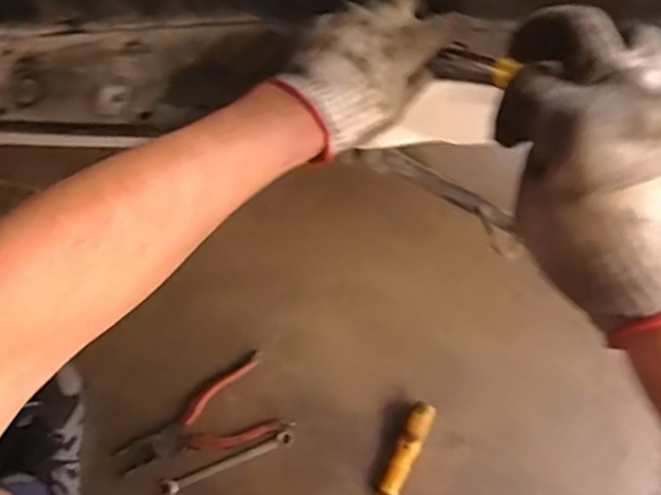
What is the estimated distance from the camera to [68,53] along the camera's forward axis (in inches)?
22.82

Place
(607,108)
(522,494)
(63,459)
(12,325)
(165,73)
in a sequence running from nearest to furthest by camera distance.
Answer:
(607,108) < (12,325) < (165,73) < (63,459) < (522,494)

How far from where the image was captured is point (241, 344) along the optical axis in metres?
0.809

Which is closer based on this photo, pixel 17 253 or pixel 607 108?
pixel 607 108

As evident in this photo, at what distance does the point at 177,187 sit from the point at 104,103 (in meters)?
0.257

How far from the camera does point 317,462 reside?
76.8 centimetres

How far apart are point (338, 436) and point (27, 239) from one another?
548 mm

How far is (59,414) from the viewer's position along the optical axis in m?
0.716

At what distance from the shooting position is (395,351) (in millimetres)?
806

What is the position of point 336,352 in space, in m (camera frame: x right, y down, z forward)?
(0.008, 0.132, 0.809)

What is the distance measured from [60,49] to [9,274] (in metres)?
0.361

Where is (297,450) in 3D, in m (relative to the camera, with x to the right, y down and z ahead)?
(-0.040, 0.243, 0.771)

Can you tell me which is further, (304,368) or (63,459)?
(304,368)

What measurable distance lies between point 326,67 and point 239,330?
0.454 m

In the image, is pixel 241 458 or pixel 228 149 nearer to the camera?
pixel 228 149

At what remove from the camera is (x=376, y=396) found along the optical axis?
0.791 meters

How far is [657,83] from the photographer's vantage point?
26.1 cm

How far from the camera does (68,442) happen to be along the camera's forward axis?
0.703 meters

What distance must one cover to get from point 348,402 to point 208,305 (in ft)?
0.696

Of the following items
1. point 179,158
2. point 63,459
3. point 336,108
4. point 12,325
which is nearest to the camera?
point 12,325

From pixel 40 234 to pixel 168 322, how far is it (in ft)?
1.674

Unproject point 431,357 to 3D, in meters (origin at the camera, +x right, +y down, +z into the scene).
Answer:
(0.126, 0.138, 0.799)

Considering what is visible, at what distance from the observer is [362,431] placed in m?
0.777
